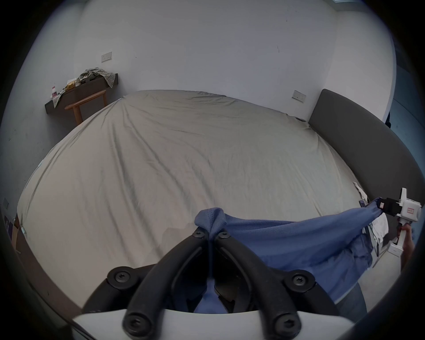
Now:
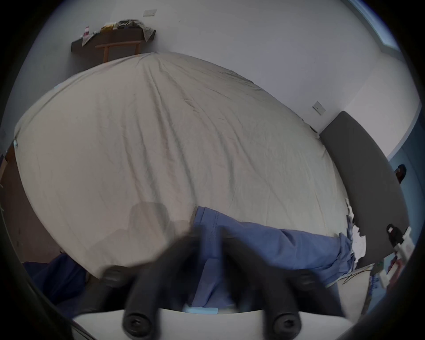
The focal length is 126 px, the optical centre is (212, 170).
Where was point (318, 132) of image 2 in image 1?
[306, 120]
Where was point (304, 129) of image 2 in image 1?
[290, 126]
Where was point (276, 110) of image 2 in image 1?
[254, 120]
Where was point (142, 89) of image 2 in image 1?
[108, 160]
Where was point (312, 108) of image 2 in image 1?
[292, 99]
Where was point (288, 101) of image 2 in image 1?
[266, 101]
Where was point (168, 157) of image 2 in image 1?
[140, 239]
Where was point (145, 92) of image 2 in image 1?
[111, 164]
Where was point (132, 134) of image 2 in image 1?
[108, 221]
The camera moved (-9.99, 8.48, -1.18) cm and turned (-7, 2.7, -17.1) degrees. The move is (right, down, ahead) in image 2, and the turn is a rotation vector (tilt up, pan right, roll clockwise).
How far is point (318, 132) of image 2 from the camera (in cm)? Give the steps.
Match in image 1: (306, 120)
Lens distortion: too large to triangulate
Depth ≈ 117.4 cm
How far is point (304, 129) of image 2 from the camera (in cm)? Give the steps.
Match in image 1: (290, 126)
Lens distortion: too large to triangulate
Depth ≈ 83.7 cm
